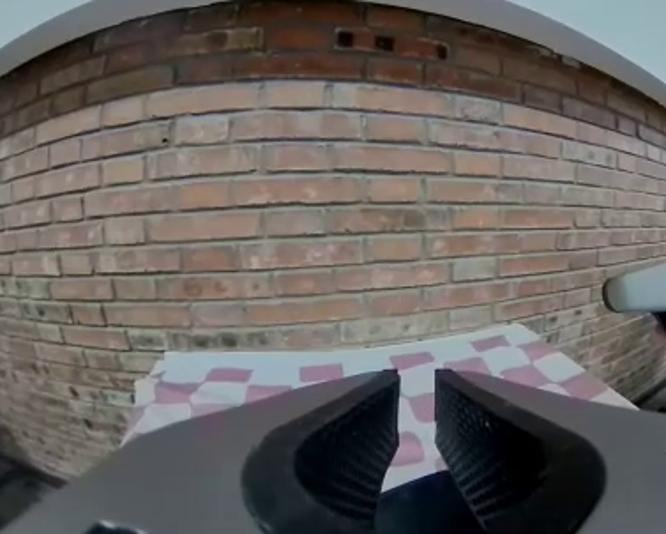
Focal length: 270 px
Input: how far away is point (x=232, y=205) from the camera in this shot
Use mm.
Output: 496
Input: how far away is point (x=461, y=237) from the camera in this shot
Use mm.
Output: 504
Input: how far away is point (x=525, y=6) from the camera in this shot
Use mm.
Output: 247
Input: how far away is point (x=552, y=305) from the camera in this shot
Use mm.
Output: 548
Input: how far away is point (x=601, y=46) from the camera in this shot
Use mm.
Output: 250
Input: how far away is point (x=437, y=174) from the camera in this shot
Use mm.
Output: 470
